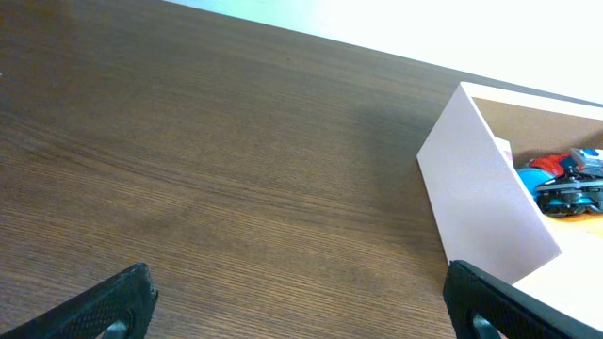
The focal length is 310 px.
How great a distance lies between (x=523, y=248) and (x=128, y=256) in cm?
27.6

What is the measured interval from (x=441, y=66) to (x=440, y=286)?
1.509 feet

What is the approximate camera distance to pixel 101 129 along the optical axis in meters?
0.317

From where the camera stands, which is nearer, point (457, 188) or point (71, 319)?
point (71, 319)

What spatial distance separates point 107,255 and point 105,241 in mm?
13

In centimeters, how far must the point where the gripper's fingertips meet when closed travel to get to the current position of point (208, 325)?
14.8

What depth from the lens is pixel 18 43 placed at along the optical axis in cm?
40.0

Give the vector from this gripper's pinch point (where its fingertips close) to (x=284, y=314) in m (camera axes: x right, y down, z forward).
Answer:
(-0.013, 0.071, 0.126)

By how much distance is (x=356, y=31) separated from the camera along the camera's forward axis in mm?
566

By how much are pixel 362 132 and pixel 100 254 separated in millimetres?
300

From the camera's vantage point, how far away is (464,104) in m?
0.290

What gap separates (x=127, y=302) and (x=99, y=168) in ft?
0.822

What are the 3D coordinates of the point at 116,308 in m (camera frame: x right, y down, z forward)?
(-0.047, 0.035, 0.076)

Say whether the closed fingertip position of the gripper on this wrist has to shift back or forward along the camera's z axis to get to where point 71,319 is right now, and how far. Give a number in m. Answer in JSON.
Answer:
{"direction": "back", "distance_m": 0.033}

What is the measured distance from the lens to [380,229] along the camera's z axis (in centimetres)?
28.8

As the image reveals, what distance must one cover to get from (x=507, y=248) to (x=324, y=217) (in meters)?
0.144

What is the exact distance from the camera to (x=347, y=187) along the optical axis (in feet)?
1.045

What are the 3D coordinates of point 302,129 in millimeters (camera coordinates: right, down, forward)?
(-1, -50, 374)

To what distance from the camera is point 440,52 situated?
56.6 cm

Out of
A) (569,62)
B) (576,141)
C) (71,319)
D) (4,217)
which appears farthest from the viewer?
(569,62)

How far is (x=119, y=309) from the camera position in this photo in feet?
0.255

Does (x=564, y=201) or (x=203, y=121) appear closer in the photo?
(x=564, y=201)

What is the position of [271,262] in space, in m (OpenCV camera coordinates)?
(-0.026, 0.074, 0.247)

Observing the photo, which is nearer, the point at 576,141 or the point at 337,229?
the point at 337,229

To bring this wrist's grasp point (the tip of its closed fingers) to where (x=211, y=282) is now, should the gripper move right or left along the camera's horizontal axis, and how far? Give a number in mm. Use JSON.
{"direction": "left", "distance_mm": 68}

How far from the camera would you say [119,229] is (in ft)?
0.802

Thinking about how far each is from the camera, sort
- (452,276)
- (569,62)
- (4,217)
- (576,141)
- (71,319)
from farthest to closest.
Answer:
(569,62) → (576,141) → (4,217) → (452,276) → (71,319)
